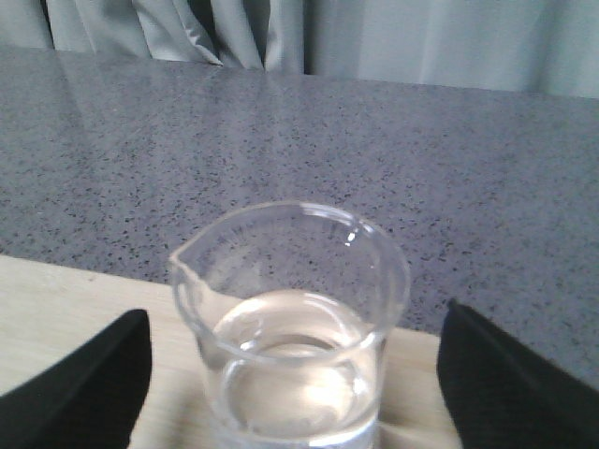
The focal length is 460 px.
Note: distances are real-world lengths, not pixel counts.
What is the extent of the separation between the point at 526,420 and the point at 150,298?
0.135 metres

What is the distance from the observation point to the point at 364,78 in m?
0.470

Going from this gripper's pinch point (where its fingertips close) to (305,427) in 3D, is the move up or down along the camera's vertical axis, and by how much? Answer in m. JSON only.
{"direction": "down", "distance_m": 0.027}

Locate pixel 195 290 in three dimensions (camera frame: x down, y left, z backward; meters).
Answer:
(0.018, 0.025, -0.106)

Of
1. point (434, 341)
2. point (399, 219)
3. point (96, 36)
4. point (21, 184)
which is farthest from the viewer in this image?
point (96, 36)

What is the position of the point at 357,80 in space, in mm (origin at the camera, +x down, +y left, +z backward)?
(-128, -52, -440)

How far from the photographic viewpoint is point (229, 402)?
0.134m

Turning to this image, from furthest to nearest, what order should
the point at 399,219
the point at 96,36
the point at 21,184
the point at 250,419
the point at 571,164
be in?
the point at 96,36 → the point at 571,164 → the point at 21,184 → the point at 399,219 → the point at 250,419

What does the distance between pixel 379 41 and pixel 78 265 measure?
349 mm

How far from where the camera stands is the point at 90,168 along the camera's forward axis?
11.46 inches

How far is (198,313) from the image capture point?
11.5cm

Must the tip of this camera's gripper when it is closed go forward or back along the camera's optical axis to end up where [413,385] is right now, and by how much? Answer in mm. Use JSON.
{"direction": "forward", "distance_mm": 23}

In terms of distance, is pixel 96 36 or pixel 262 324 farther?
pixel 96 36

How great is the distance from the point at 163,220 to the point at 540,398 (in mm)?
207

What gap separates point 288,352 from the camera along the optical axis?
14.8cm

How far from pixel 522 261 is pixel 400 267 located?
60 millimetres

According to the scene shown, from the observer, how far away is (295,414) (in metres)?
0.131

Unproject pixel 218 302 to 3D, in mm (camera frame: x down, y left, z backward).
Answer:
(27, 26, -141)

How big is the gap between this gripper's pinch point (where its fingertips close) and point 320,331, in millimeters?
40

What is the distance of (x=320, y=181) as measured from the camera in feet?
0.922

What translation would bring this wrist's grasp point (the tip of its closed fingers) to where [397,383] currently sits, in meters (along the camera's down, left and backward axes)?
(0.020, -0.028, -0.024)

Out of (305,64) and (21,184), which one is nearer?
(21,184)

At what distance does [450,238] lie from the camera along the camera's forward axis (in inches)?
9.22

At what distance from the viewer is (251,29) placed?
455 mm

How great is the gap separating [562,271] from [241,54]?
0.358m

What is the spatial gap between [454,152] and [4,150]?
1.001ft
